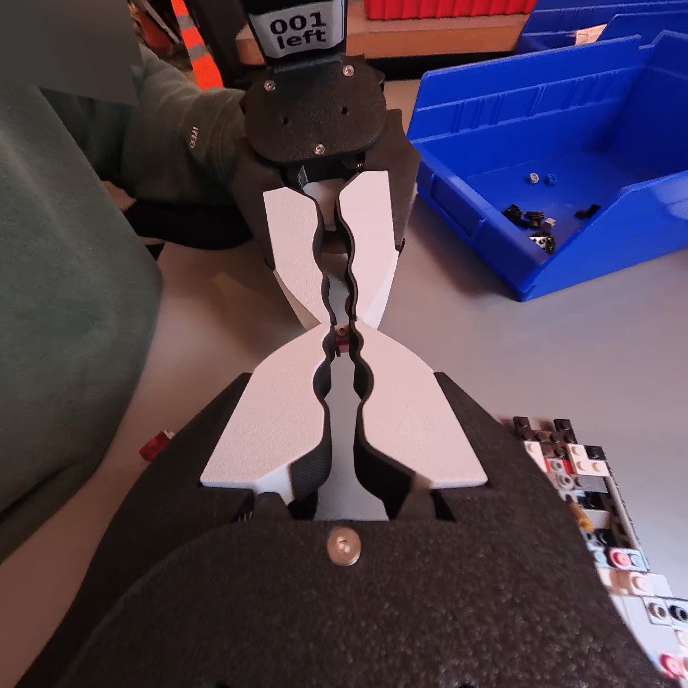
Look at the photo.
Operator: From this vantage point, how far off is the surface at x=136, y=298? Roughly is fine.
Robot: Roughly 0.23 metres from the viewpoint.
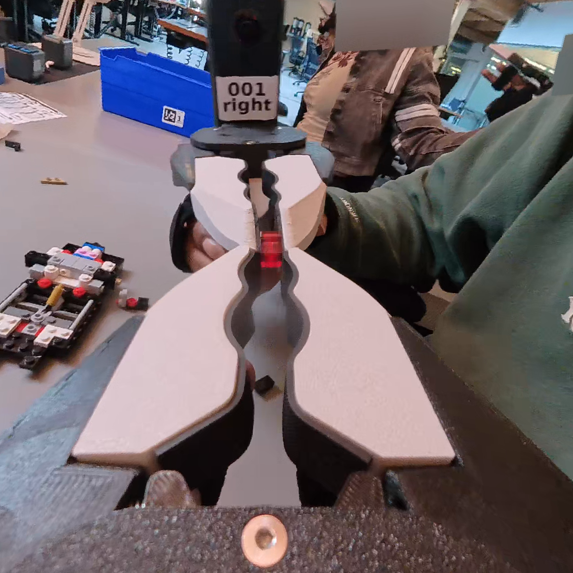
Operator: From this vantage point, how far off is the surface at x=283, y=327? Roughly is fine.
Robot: Roughly 0.34 metres from the viewpoint.
